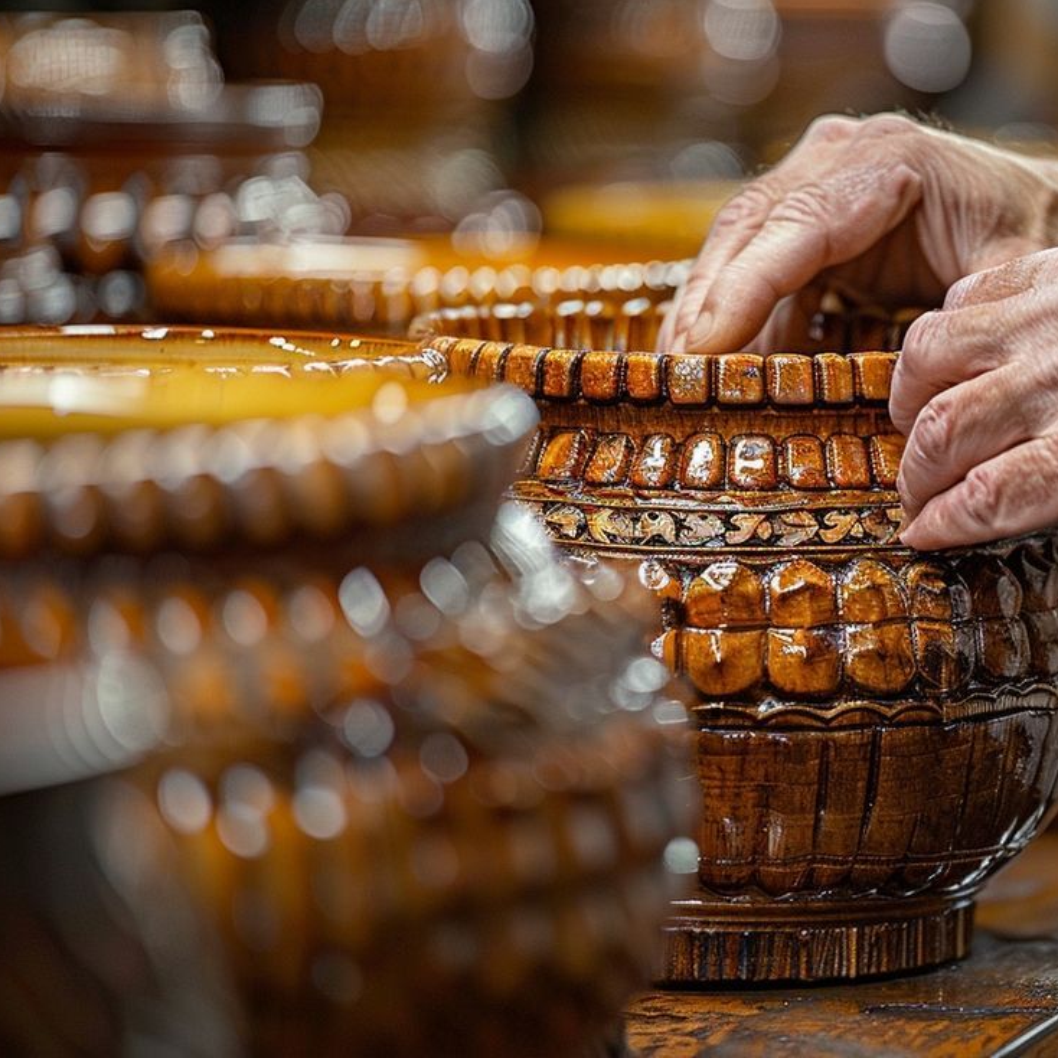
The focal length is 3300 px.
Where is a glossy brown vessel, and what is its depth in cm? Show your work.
Pixel: (805, 634)
Edges: (591, 293), (966, 946)
Apparent size = sqrt((966 - 591)^2 + (946 - 293)^2) = 753 px
True size ≈ 26.5 cm
Distance = focal length * true size / apparent size = 3300 * 26.5 / 753 = 116.1 cm
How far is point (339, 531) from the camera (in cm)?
90.0
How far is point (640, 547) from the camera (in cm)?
115.5
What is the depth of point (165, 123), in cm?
162.5
